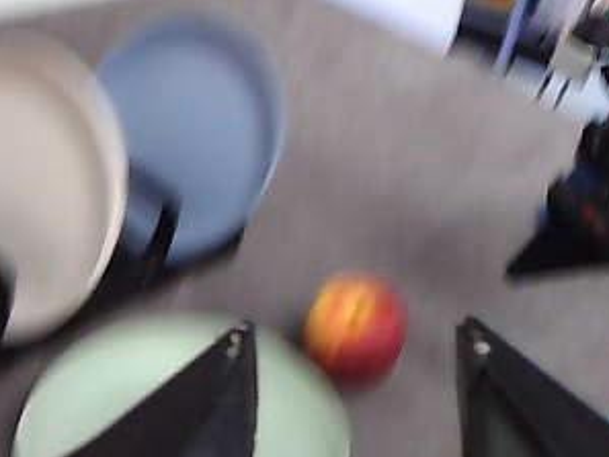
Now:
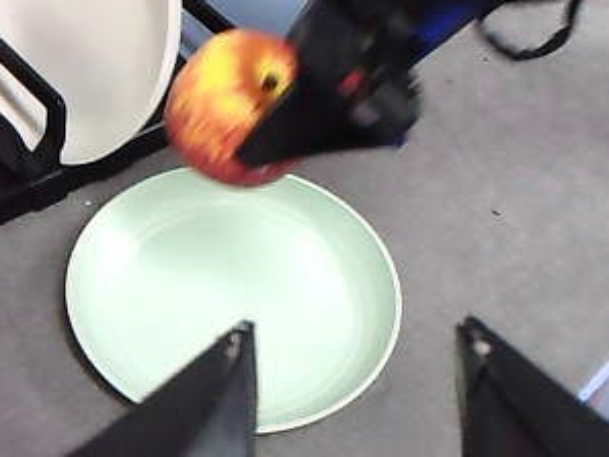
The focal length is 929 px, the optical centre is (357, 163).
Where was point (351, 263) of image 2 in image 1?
[296, 414]
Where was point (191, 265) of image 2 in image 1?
hidden
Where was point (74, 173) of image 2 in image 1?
[21, 344]
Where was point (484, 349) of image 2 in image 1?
on the gripper
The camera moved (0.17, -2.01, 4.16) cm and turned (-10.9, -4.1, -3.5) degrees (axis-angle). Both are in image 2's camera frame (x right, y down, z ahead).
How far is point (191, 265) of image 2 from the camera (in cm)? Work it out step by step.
In image 1: hidden, so can't triangulate
Depth ≈ 59.1 cm
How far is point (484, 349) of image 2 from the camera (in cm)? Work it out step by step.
In image 1: it moves with the camera, so can't triangulate
Depth ≈ 11.8 cm
